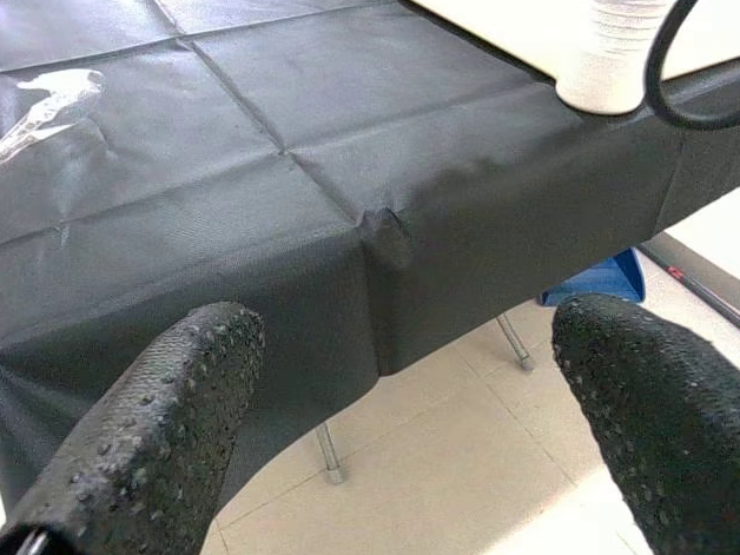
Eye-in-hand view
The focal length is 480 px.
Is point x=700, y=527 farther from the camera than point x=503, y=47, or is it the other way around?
point x=503, y=47

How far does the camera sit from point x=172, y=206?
25.4 centimetres

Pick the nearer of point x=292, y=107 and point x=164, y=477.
point x=164, y=477

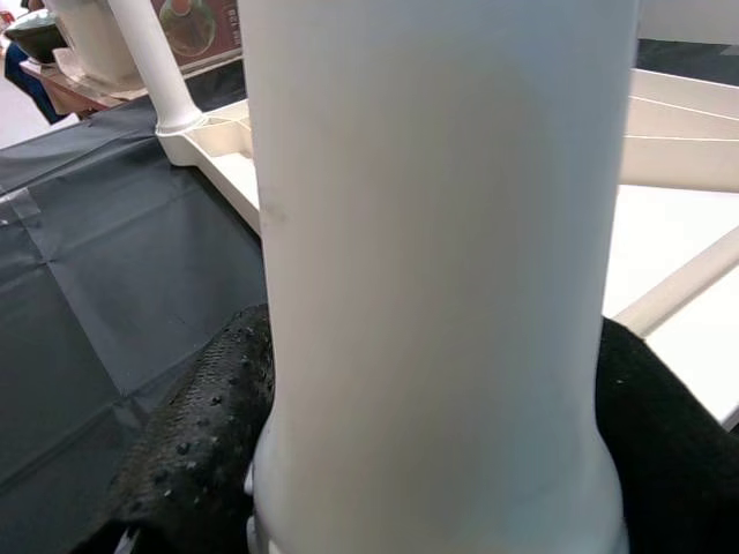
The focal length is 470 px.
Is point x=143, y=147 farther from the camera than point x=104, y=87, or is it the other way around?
point x=104, y=87

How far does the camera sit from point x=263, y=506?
6.2 centimetres

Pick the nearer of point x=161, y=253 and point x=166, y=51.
point x=161, y=253

